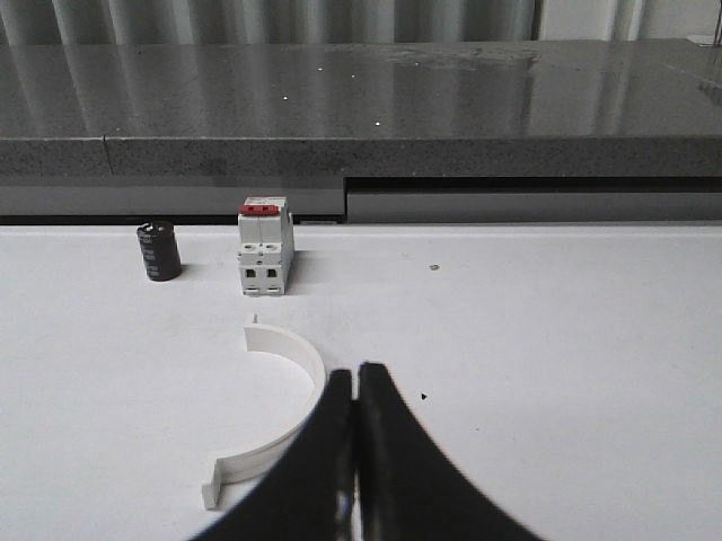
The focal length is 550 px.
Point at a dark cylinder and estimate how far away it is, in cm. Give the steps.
Pixel: (156, 236)
Edges: (153, 222), (165, 280)
Span in the image = sqrt((165 - 153)**2 + (280 - 222)**2) = 59 px
Real span ~ 5.2 cm
Distance = focal length * real span / span in the image = 550 * 5.2 / 59 = 48.5 cm
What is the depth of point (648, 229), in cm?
56.2
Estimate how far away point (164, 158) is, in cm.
54.3
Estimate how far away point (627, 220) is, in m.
0.581
